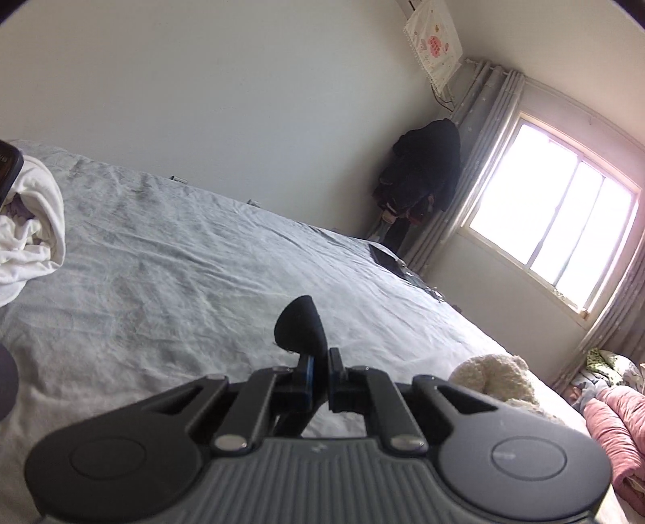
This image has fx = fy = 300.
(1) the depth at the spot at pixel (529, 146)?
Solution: About 2.04 m.
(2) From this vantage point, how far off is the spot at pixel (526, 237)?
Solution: About 2.11 m.
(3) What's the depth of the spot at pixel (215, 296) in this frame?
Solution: About 0.37 m.
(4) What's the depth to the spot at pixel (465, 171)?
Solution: About 2.16 m.
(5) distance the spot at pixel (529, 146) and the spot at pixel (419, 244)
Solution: About 1.49 m.
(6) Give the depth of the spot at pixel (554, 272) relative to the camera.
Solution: About 1.97 m.
